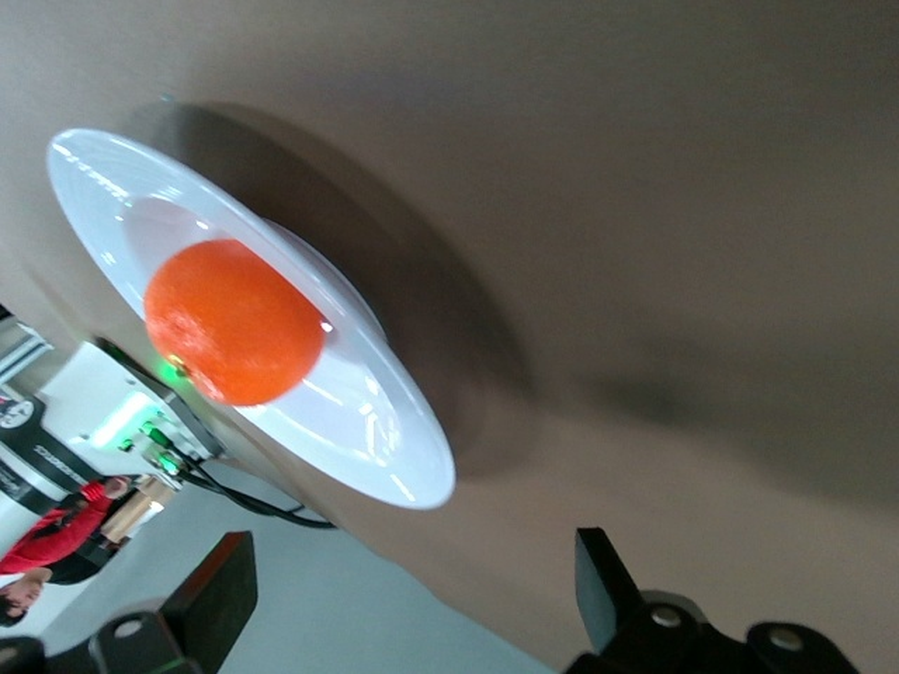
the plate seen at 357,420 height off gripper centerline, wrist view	0.6 centimetres up
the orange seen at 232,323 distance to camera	20.4 centimetres
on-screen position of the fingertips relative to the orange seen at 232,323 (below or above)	below
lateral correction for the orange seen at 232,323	7.2 centimetres to the left
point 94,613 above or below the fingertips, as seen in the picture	below
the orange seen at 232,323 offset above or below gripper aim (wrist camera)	6.0 centimetres up
